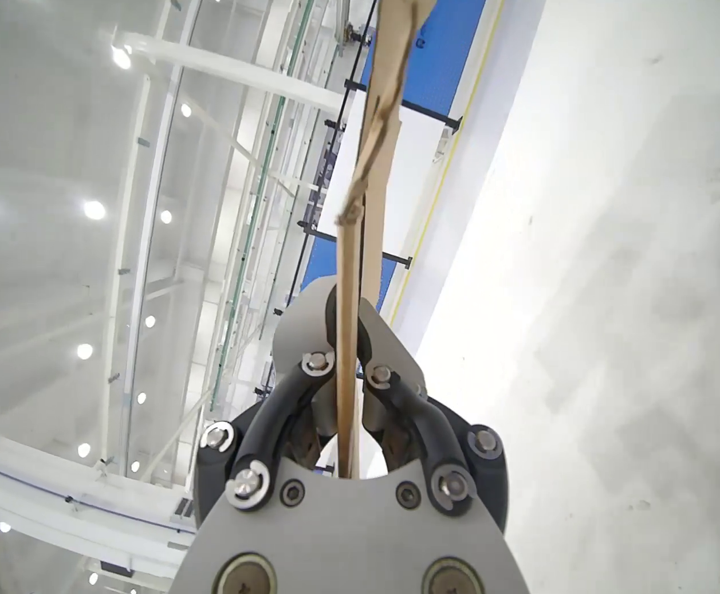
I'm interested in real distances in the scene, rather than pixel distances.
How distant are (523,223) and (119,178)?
4.434 metres

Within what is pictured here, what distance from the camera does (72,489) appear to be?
239.5 cm

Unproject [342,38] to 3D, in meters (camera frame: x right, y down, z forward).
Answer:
(-0.287, -4.400, 4.516)

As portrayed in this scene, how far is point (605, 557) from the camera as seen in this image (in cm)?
14.0

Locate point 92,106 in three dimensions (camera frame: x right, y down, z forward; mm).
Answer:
(-2823, -2023, 2561)

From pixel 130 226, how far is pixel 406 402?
4.522 m

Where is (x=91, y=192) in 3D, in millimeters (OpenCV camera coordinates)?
(-3105, -1222, 2874)

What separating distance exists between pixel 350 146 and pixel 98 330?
13.258 ft

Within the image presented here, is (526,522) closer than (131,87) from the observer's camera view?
Yes

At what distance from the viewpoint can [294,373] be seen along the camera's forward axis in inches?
3.35

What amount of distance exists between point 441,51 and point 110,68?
3.414 m

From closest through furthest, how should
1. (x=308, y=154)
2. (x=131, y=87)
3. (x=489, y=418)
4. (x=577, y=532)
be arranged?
(x=577, y=532), (x=489, y=418), (x=131, y=87), (x=308, y=154)

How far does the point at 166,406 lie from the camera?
4788 mm

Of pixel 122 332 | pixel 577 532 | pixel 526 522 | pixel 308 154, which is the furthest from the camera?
pixel 308 154

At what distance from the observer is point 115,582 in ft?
10.755

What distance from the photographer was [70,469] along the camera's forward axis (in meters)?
2.470

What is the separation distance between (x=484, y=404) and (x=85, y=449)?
5587mm

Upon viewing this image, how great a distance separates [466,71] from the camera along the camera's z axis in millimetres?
2584

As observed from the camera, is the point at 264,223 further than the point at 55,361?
Yes

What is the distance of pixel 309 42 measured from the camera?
14.438ft

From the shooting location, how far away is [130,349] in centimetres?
359.5

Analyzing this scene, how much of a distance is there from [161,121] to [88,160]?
92.4 centimetres

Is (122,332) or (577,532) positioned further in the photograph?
(122,332)
